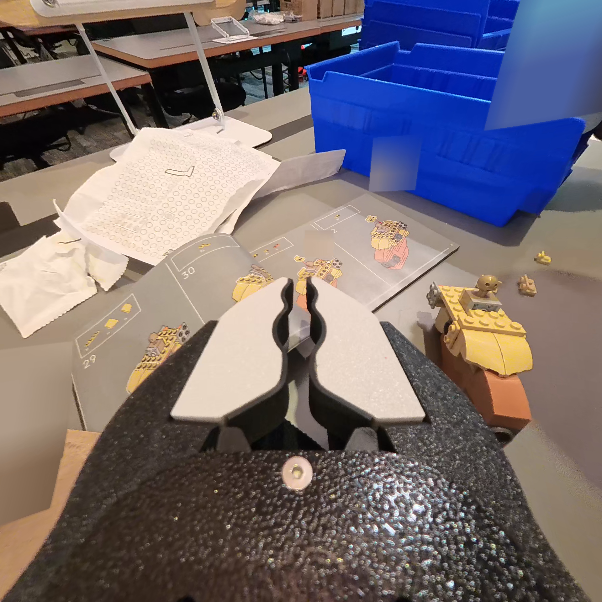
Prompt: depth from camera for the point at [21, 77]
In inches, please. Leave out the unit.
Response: 46.9

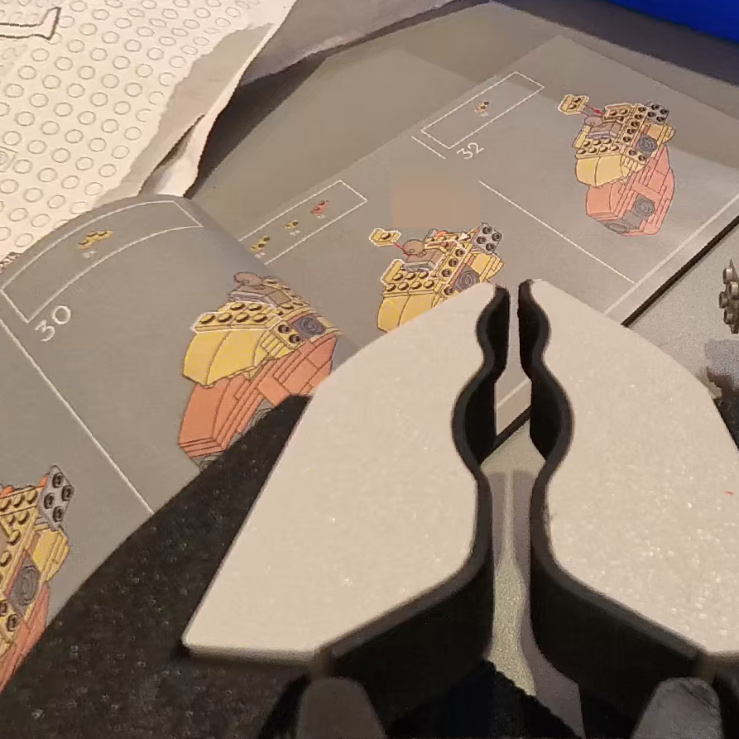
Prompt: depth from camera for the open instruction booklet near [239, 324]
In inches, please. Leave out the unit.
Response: 7.2

